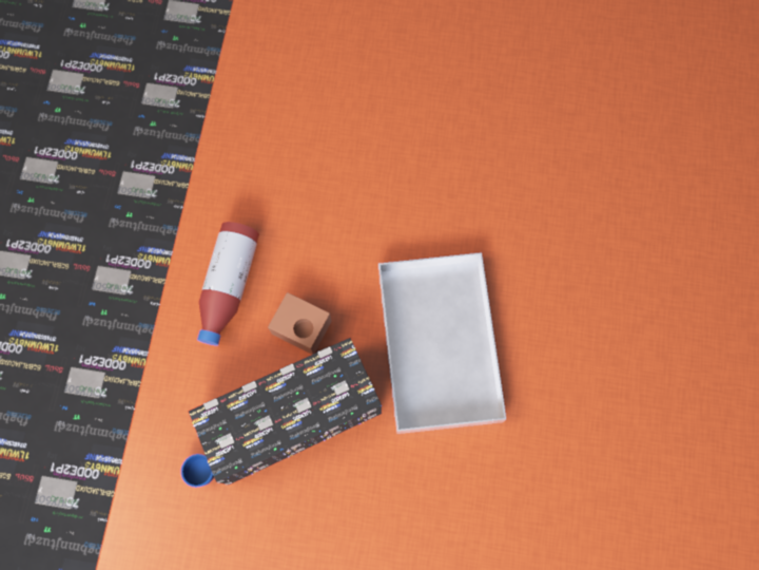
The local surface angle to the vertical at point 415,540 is 90°.
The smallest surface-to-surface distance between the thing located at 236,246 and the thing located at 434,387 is 18 cm.
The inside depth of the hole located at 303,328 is 2 cm.
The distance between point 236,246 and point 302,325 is 14 cm.
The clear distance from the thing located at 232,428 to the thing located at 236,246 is 8 cm.
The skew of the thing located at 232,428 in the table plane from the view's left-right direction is 25°.
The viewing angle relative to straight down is 16°.
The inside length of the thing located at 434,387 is 23 cm.
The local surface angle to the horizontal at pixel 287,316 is 0°.
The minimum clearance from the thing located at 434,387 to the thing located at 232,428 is 2 cm.
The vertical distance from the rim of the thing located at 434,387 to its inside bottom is 3 cm.
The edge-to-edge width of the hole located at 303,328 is 3 cm.
